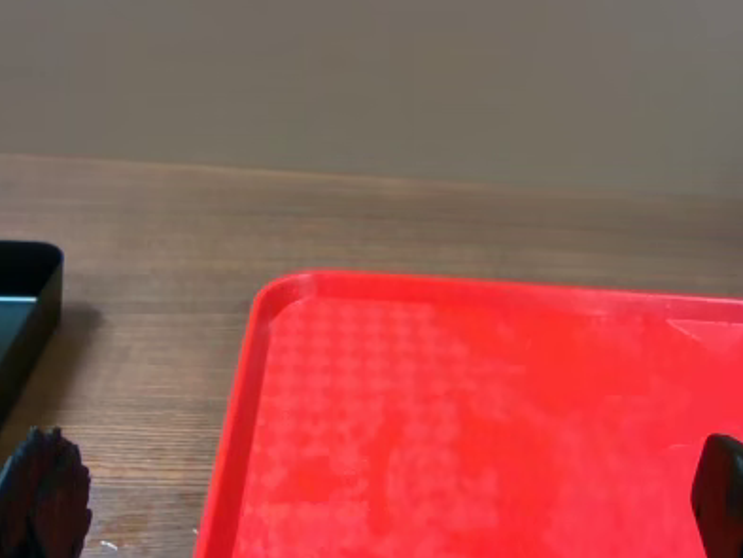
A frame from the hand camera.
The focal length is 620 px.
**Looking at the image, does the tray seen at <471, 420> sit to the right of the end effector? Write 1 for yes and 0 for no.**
1

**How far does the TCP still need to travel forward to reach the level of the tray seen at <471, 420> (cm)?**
About 19.2 cm along the axis.

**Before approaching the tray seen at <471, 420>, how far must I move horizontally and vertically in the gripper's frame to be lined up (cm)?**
It's 4.5 cm right and 15.9 cm down in the gripper's frame.

